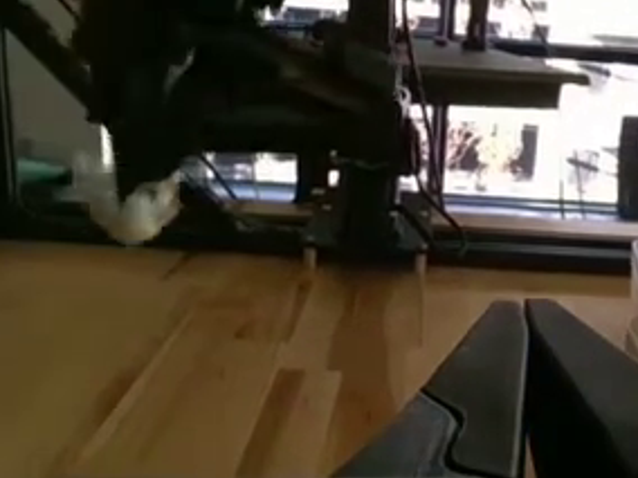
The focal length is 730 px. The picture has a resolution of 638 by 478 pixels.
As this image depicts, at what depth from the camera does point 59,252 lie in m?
0.74

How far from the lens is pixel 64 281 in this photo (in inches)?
26.40

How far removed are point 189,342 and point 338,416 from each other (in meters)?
0.14

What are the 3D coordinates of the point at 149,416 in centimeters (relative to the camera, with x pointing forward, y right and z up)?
(47.7, -9.9, -10.7)

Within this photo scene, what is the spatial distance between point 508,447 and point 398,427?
0.01m

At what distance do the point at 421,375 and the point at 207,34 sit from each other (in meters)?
0.31

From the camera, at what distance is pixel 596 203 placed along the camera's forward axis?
136.75 inches

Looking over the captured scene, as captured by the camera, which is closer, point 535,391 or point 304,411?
point 535,391

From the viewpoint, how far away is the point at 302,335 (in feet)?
1.90

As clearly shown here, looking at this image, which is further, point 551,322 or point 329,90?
point 329,90

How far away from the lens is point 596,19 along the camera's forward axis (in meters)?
3.26

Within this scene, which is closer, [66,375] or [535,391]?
[535,391]

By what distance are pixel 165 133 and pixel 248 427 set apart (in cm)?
23.1

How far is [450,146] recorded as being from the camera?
11.909ft

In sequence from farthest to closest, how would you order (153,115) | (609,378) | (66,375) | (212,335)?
(212,335), (66,375), (153,115), (609,378)

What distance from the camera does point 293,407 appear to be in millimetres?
484

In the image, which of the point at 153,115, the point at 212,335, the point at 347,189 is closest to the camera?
the point at 153,115

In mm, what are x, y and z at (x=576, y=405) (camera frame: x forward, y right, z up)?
(72, 26, -17)

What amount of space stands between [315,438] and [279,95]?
0.22m

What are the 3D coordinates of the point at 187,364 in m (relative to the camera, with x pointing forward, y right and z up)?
(0.536, -0.087, -0.086)

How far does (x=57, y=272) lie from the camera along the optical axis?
69.1 cm

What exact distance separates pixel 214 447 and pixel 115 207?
8.22 inches

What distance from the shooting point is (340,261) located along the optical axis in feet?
2.37
